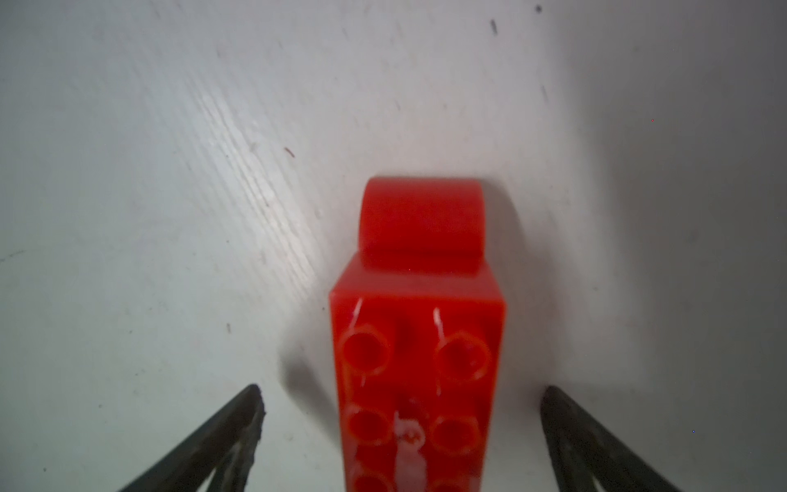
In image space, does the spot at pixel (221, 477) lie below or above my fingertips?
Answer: Below.
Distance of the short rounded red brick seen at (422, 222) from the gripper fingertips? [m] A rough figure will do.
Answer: 0.06 m.
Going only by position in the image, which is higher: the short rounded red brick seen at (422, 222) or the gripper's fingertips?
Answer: The short rounded red brick seen at (422, 222).
